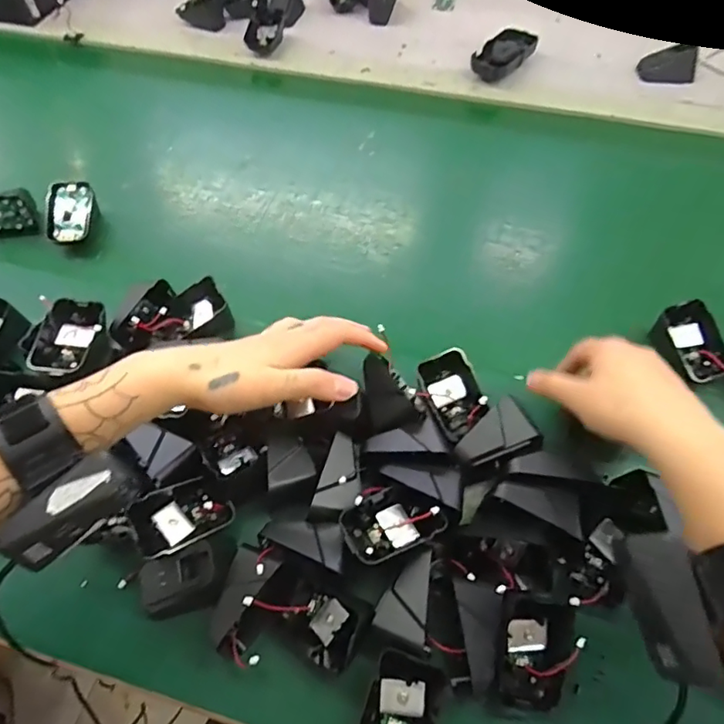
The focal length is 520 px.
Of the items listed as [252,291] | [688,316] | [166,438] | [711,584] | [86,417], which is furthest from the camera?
[252,291]

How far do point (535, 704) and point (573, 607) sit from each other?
6.8 cm

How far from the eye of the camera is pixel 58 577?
39.6 centimetres

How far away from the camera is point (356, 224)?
1.866 feet

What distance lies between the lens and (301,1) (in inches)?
31.06

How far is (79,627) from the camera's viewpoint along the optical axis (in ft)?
1.288

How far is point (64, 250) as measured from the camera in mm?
568

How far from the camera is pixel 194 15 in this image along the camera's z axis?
77.4 centimetres

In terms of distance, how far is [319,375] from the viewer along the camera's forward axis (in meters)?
0.345

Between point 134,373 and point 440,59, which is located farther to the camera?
point 440,59

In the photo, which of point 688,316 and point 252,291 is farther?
point 252,291

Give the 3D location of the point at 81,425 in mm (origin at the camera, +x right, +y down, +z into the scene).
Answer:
(-162, 37, 302)

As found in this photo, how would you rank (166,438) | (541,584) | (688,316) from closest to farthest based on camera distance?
(541,584)
(166,438)
(688,316)

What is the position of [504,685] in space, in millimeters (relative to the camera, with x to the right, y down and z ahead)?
(92, 209, 338)

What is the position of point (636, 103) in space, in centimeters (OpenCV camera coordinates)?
(34.7, -32.7, 66.2)

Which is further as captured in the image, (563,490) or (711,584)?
(563,490)

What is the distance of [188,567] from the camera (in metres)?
0.367

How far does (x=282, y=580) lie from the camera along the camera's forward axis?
37.6 cm

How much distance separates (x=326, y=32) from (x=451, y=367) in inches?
24.11

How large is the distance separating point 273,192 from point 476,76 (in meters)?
0.326

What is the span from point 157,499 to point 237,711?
0.154m

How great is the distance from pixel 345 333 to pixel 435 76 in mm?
489

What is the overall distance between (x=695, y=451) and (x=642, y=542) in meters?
0.066
